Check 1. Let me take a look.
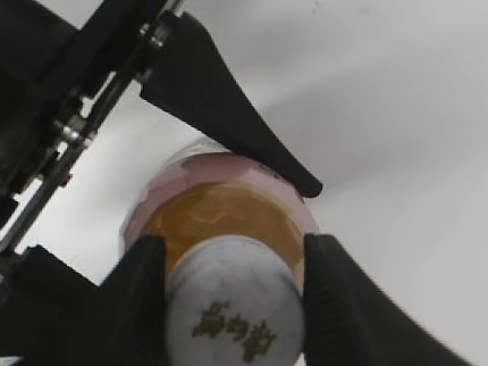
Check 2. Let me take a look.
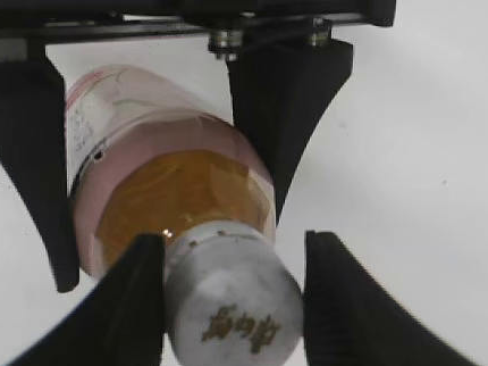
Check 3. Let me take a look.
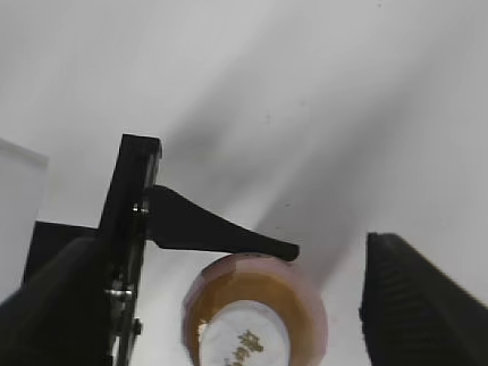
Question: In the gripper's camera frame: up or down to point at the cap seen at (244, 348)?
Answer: down

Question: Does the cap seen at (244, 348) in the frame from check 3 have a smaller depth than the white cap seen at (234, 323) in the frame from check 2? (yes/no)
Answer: No

